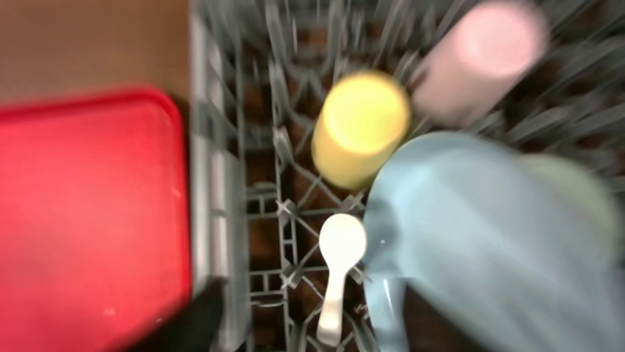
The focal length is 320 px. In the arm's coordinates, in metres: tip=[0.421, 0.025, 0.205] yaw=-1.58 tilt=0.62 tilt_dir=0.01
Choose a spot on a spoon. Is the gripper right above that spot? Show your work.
Spoon: at (336, 264)
Spot straight below the gripper: (312, 254)
Error right in the picture ~ 0.018 m
Error up in the picture ~ -0.004 m
Picture right, in the arm's axes = (cos(yaw), sin(yaw)) = (cos(-1.58), sin(-1.58)) = (-0.009, -1.000)
Picture up, in the arm's axes = (-sin(yaw), cos(yaw)) = (1.000, -0.009)
Move = error right * picture right + error up * picture up = 0.018 * (-0.009, -1.000) + (-0.004) * (1.000, -0.009) = (-0.004, -0.018) m
New position = tip + move = (0.421, 0.025) + (-0.004, -0.018) = (0.417, 0.007) m
Length of the move = sqrt((-0.004)**2 + (-0.018)**2) = 0.018 m
Lined up (within 0.02 m)? 0.018 < 0.02, so yes
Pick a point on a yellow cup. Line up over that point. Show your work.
Yellow cup: at (360, 123)
Spot straight below the gripper: (312, 254)
Error right in the picture ~ 0.032 m
Error up in the picture ~ 0.089 m
Picture right, in the arm's axes = (cos(yaw), sin(yaw)) = (cos(-1.58), sin(-1.58)) = (-0.009, -1.000)
Picture up, in the arm's axes = (-sin(yaw), cos(yaw)) = (1.000, -0.009)
Move = error right * picture right + error up * picture up = 0.032 * (-0.009, -1.000) + 0.089 * (1.000, -0.009) = (0.089, -0.033) m
New position = tip + move = (0.421, 0.025) + (0.089, -0.033) = (0.510, -0.008) m
Length of the move = sqrt(0.089**2 + (-0.033)**2) = 0.095 m
Lined up before the move (within 0.02 m)? 0.095 >= 0.02, so no
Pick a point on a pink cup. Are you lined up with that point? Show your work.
Pink cup: at (479, 54)
Spot straight below the gripper: (312, 254)
Error right in the picture ~ 0.111 m
Error up in the picture ~ 0.136 m
Picture right, in the arm's axes = (cos(yaw), sin(yaw)) = (cos(-1.58), sin(-1.58)) = (-0.009, -1.000)
Picture up, in the arm's axes = (-sin(yaw), cos(yaw)) = (1.000, -0.009)
Move = error right * picture right + error up * picture up = 0.111 * (-0.009, -1.000) + 0.136 * (1.000, -0.009) = (0.135, -0.112) m
New position = tip + move = (0.421, 0.025) + (0.135, -0.112) = (0.556, -0.087) m
Length of the move = sqrt(0.135**2 + (-0.112)**2) = 0.175 m
Lined up (within 0.02 m)? 0.175 >= 0.02, so no
